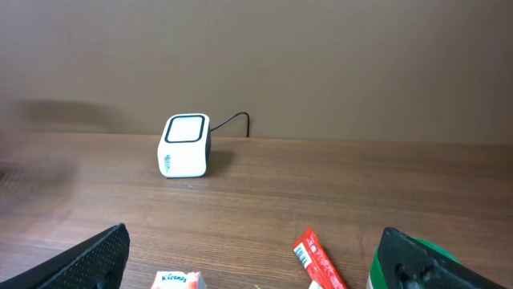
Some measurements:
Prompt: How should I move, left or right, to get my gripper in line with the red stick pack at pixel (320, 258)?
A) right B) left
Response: A)

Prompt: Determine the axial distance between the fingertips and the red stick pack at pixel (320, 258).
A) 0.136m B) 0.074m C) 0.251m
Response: A)

